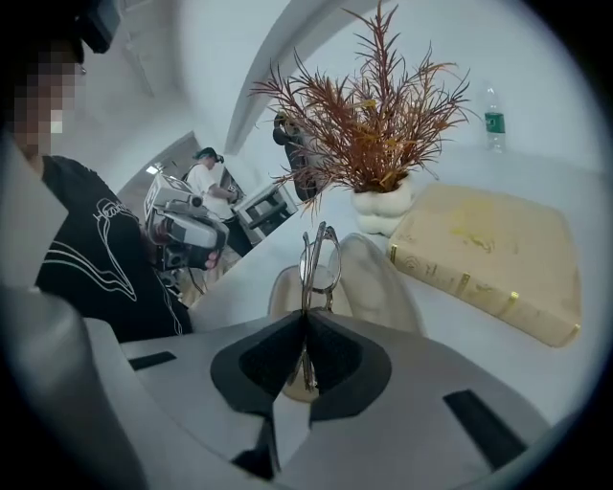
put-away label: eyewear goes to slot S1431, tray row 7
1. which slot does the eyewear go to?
Slot S1431
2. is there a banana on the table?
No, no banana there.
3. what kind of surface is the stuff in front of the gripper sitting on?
It's all on a smooth white tabletop.
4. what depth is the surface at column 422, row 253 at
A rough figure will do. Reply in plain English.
Approximately 5 in.
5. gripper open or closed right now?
It's mostly closed, with the jaws pinched on a thin wire-framed item.
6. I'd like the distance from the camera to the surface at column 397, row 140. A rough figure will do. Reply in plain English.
That's 4 in.
